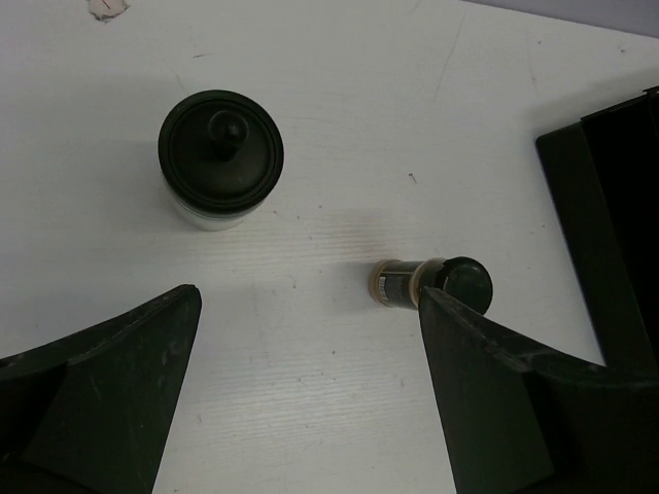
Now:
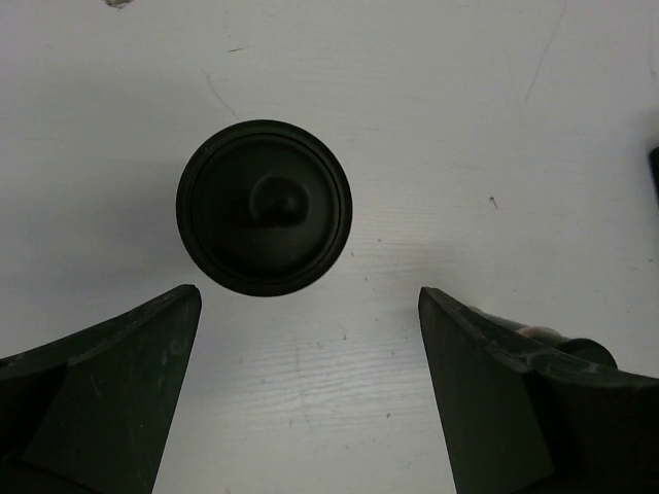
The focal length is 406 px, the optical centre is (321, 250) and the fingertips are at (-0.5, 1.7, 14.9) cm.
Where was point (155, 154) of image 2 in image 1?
[134, 136]
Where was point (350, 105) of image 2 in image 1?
[292, 99]
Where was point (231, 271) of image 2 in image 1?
[198, 195]
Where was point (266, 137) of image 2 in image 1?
[220, 102]
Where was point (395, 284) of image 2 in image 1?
[334, 242]
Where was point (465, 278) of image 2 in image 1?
[392, 238]
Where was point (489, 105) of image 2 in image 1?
[405, 101]
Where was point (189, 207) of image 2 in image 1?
[167, 148]
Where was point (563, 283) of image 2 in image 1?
[474, 244]
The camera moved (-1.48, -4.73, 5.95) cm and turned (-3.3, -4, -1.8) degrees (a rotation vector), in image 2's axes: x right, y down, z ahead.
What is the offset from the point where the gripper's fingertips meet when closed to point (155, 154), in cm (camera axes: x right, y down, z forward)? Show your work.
In image 1: (134, 136)
Lens distortion: small
With the camera's turn undone = (134, 136) rotated by (3.3, 4, 1.8) degrees = (168, 109)
Disparity in y = 109 − 154 = -45 px
Pixels from centre = 109 − 250 = -141 px
Depth = (focal length × move down − pixels from centre × move ahead) ÷ disparity = (406 × (-4.73) − (-141) × 5.95) ÷ (-45) = (-1920.38 − (-838.95)) ÷ (-45) = -1081.43 ÷ (-45) = 24.0 cm
Right of the camera = (x − centre x) × depth ÷ focal length = (155 − 321) × 24.0 ÷ 406 = -9.8 cm
Down from the camera = (y − centre y) × depth ÷ focal length = (154 − 250) × 24.0 ÷ 406 = -5.7 cm
Offset = (right, down, depth) − fingertips = (-9.8, -5.7, 24.0) − (-0.5, 1.7, 14.9) = (-9.3, -7.4, 9.1) cm
If I closed now, would that point be between the fingertips? no
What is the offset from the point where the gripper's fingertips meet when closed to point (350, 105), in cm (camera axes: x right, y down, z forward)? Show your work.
In image 1: (292, 99)
Lens distortion: small
With the camera's turn undone = (292, 99) rotated by (3.3, 4, 1.8) degrees = (325, 72)
Disparity in y = 72 − 105 = -33 px
Pixels from centre = 72 − 250 = -178 px
Depth = (focal length × move down − pixels from centre × move ahead) ÷ disparity = (406 × (-4.73) − (-178) × 5.95) ÷ (-33) = (-1920.38 − (-1059.1)) ÷ (-33) = -861.28 ÷ (-33) = 26.1 cm
Right of the camera = (x − centre x) × depth ÷ focal length = (350 − 321) × 26.1 ÷ 406 = 1.9 cm
Down from the camera = (y − centre y) × depth ÷ focal length = (105 − 250) × 26.1 ÷ 406 = -9.3 cm
Offset = (right, down, depth) − fingertips = (1.9, -9.3, 26.1) − (-0.5, 1.7, 14.9) = (2.4, -11.0, 11.2) cm
If I closed now, would that point be between the fingertips? no
